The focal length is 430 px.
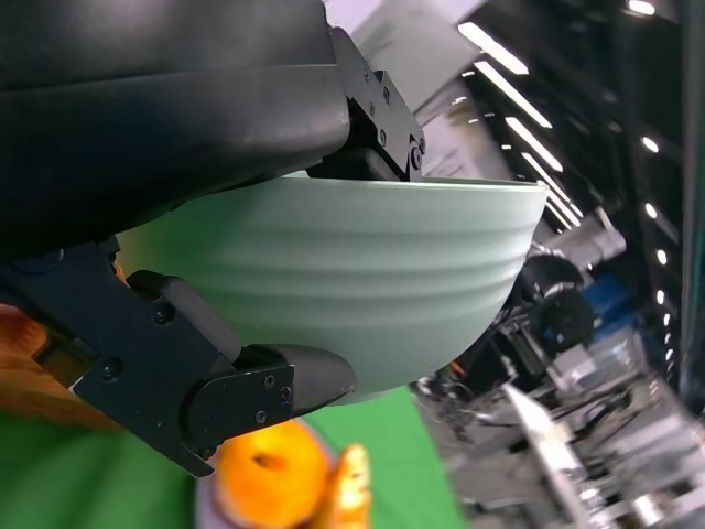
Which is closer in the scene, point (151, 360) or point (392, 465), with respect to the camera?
point (151, 360)

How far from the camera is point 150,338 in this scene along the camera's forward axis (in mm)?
67

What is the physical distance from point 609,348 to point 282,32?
549.2 cm

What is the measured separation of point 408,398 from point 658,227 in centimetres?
457.0

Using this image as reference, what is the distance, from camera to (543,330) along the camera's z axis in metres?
3.404

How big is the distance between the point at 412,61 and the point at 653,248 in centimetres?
441.8

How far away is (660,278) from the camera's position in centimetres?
461.7

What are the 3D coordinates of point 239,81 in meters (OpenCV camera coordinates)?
(-0.016, -0.024, 0.056)

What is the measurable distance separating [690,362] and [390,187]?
18.463 feet

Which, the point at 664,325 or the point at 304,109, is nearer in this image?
the point at 304,109

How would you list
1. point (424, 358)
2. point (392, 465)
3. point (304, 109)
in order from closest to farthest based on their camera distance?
1. point (304, 109)
2. point (424, 358)
3. point (392, 465)

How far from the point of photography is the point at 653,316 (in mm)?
4632

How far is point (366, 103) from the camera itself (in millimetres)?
93

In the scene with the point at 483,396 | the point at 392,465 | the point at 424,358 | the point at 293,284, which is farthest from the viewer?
the point at 483,396

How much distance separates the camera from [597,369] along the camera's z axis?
466.5 cm

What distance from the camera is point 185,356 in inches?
2.84

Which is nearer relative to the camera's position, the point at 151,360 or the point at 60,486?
the point at 151,360

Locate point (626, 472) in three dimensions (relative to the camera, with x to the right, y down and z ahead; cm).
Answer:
(88.1, 68.7, 142.5)

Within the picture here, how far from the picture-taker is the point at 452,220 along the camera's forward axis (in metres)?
0.097

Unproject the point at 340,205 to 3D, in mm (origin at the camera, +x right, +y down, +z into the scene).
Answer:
(-4, -12, 88)

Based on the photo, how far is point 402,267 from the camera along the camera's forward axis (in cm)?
9.8

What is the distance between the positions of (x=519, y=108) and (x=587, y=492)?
447.9 cm

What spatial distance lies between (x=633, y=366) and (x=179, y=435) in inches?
217.50
